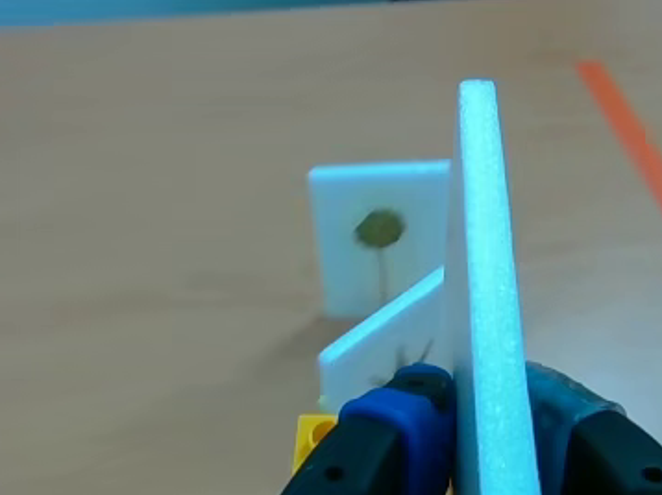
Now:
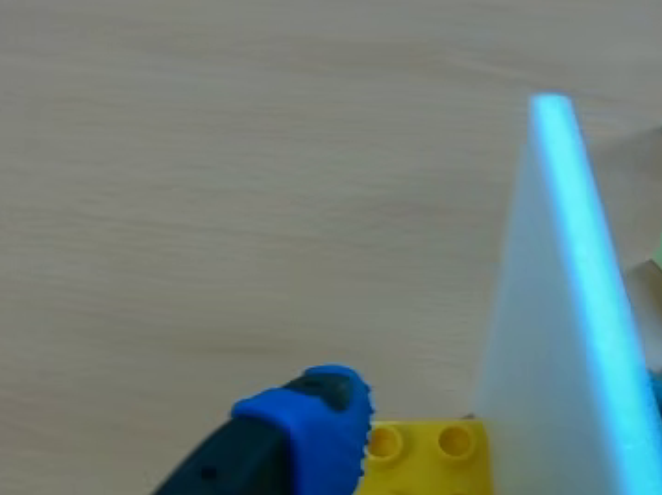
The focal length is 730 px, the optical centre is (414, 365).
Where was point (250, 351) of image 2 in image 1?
out of view
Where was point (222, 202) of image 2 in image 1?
[3, 452]
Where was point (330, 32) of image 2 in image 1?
[71, 286]
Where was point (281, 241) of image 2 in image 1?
[52, 473]
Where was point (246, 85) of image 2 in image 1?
[10, 348]
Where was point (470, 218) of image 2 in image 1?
[190, 420]
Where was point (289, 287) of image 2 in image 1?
out of view
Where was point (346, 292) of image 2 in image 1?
out of view
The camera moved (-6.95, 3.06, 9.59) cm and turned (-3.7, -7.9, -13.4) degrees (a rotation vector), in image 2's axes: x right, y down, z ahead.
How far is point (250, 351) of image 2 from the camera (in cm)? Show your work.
Match in image 1: out of view, so can't triangulate
Depth by eye ≈ 19.4 cm
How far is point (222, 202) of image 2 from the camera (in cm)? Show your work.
Match in image 1: (3, 452)
Lens distortion: small
With the camera's turn undone = (3, 452) rotated by (3.7, 7.9, 13.4) degrees = (124, 321)
Disparity in y = 321 - 202 = 119 px
Pixels from centre = 321 - 365 = -44 px
Depth = (focal length * move down - pixels from centre * move ahead) / disparity = (730 * 3.06 - (-44) * 9.59) / 119 = (2233.8 - (-421.96)) / 119 = 2655.76 / 119 = 22.3 cm
